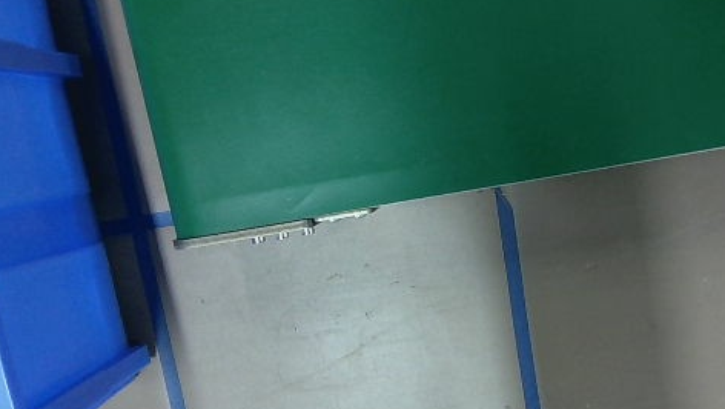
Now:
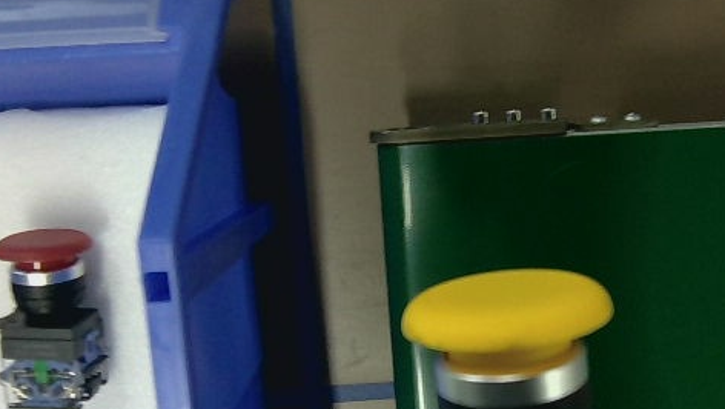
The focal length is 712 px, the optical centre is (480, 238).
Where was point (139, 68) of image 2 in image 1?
out of view
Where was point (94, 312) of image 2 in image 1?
out of view
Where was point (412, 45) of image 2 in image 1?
out of view
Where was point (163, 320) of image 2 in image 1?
out of view
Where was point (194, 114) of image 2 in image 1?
out of view
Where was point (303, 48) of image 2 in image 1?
out of view
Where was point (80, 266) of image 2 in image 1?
out of view
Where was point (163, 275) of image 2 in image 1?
out of view
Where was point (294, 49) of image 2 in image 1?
out of view
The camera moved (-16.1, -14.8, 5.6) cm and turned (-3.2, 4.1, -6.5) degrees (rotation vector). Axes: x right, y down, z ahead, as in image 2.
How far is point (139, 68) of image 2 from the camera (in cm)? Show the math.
In image 1: out of view, so can't triangulate
Depth by eye ≈ 29.3 cm
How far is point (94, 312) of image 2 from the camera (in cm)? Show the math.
In image 1: out of view, so can't triangulate
Depth by eye ≈ 33.0 cm
